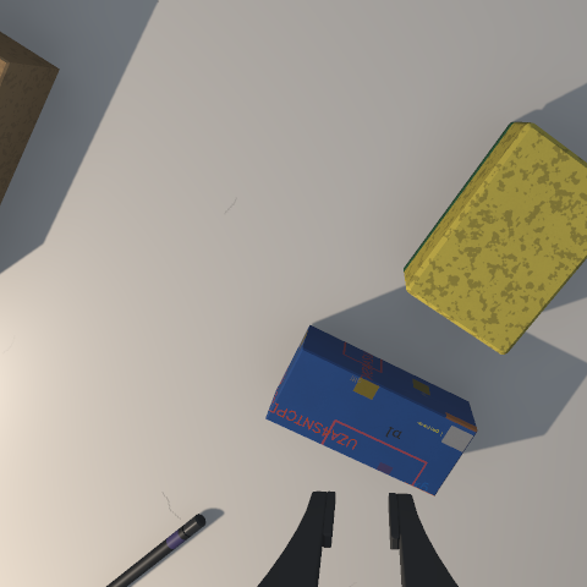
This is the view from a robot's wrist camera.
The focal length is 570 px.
Q1. Would the gripper have to move left or right to meet the pen at <159, 552>?
A1. Going by the photo, left.

Q2. Would the gripper have to move left or right to meet the sponge at <514, 236>?
A2. Going by the photo, right.

Q3. Would the gripper have to move left or right to meet the surface at <76, 418>?
A3. Going by the photo, left.

Q4. Is the box at <372, 411> less than 0.3 m from the gripper's fingertips? True or false?
A4. True.

Q5. Forward gap along the gripper's axis between gripper tips and the pen at <159, 552>? Measure in m.
A5. Roughly 0.146 m ahead of the tips.

Q6. how far forward along the tool axis is the sponge at <514, 236> relative to the finger tips
Measure in m.
A6. Around 0.114 m to go.

